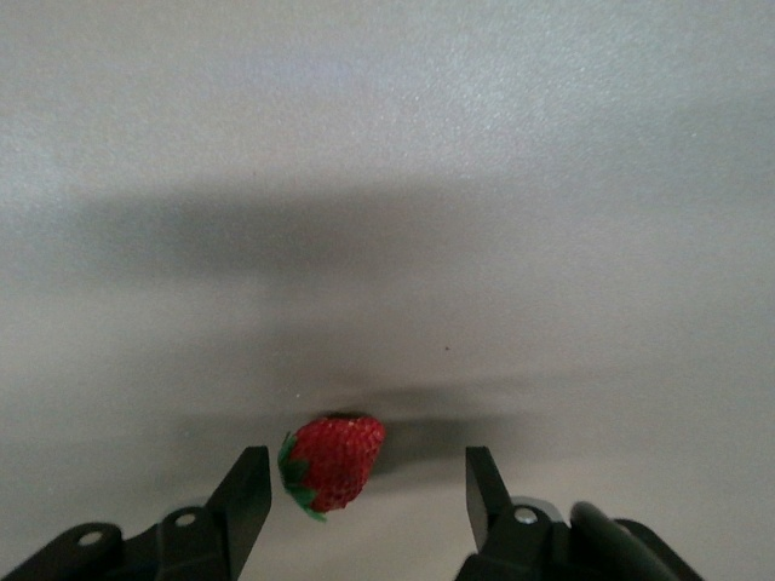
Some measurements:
(1) How much distance separates the camera from the red strawberry at x=327, y=459? Round it.
Solution: 15 cm.
(2) Determine whether the red strawberry at x=327, y=459 is narrower than 5 cm.
Solution: Yep.
